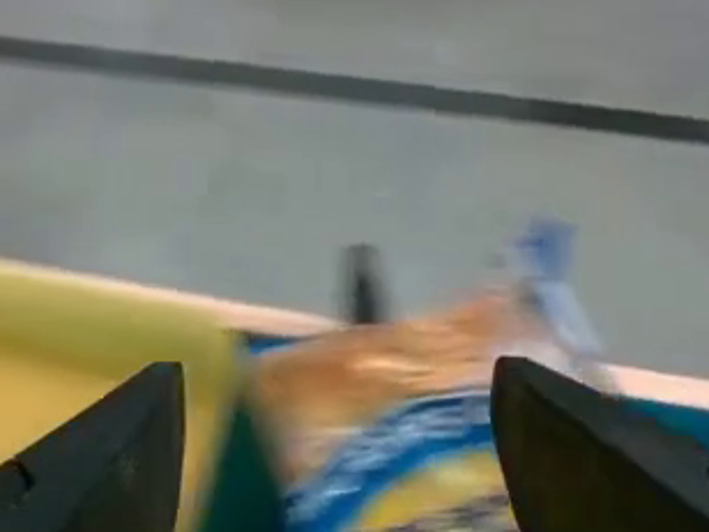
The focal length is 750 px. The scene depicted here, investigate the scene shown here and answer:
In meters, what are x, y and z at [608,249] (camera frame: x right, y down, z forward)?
(0.443, -0.028, 1.365)

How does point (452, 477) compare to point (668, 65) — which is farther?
point (668, 65)

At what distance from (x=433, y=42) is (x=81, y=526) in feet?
5.659

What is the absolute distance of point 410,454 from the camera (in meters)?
0.213

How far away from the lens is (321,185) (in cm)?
143.7

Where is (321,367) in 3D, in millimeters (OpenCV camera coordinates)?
(-11, 32, 240)

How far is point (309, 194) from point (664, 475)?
4.479 feet

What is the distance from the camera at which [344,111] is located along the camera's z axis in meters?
1.557

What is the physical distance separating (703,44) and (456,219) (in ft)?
2.477

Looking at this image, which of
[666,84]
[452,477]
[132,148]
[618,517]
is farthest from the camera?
[666,84]

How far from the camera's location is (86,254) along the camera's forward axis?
1332 millimetres

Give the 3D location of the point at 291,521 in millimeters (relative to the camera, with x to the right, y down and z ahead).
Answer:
(-20, 77, 225)

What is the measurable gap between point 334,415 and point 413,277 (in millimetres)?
1100

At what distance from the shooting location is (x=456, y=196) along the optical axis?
142.9 centimetres

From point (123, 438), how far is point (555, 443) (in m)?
0.051

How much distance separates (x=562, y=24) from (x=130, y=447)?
1.817m

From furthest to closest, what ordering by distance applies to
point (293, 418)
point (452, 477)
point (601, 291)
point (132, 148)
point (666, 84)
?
1. point (666, 84)
2. point (132, 148)
3. point (601, 291)
4. point (293, 418)
5. point (452, 477)

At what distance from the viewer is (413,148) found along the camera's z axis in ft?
4.911

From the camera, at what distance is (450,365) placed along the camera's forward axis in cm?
22.0

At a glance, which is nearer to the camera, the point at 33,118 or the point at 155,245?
the point at 155,245

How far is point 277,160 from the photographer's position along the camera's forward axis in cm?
147.7

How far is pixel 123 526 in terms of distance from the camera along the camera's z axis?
0.074 metres
